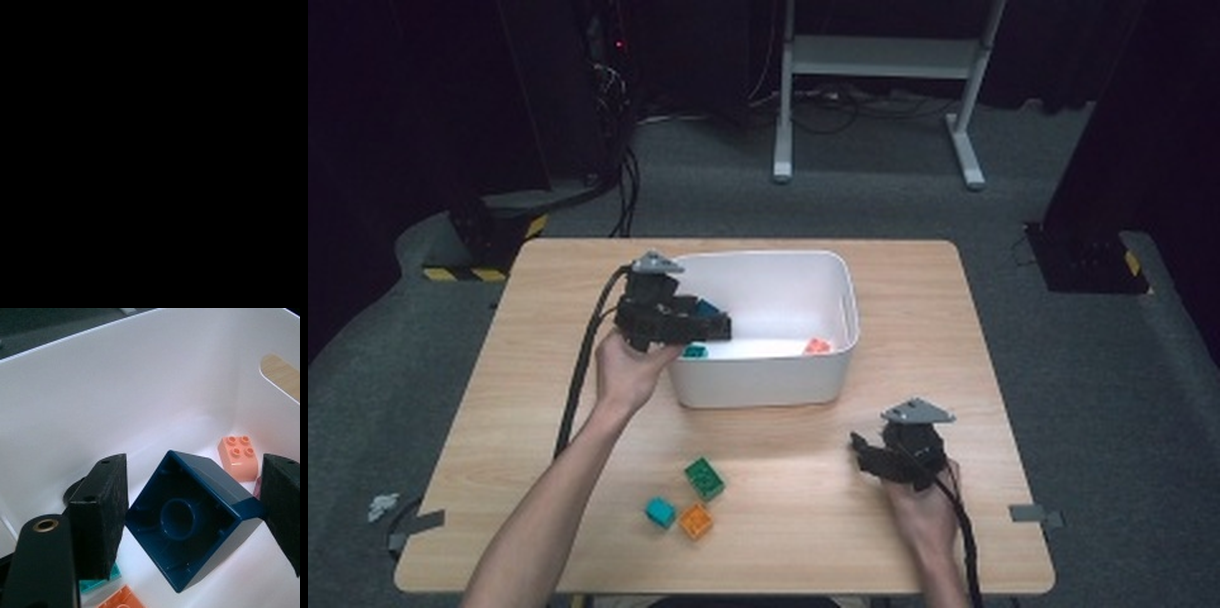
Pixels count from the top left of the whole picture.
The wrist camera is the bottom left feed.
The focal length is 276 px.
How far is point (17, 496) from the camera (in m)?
0.203
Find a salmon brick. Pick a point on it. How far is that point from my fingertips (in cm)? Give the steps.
Where the fingertips would meet: pixel (190, 478), depth ≈ 11.4 cm
Salmon brick: pixel (239, 456), depth ≈ 29.3 cm
Ahead = object depth − fingertip depth = 29.3 − 11.4 = 17.9 cm
Right of the fingertips ≈ 6.8 cm
Down from the fingertips ≈ -1.1 cm
Distance = √(ahead² + right² + down²) = √(17.9² + 6.8² + (-1.1)²) = 19.2 cm
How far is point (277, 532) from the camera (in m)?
0.086
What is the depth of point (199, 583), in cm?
23.6
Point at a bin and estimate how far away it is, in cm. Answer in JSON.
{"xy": [90, 390], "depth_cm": 20.3}
